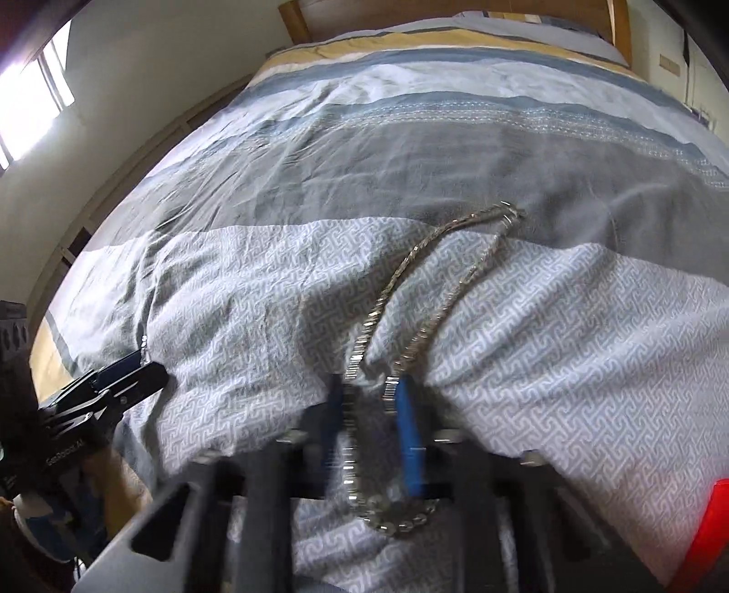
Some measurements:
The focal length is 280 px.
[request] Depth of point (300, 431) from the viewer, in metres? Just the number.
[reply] 0.081
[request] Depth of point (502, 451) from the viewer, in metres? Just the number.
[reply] 0.085
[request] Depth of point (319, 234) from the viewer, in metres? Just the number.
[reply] 0.160
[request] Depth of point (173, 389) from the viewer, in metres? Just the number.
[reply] 0.131
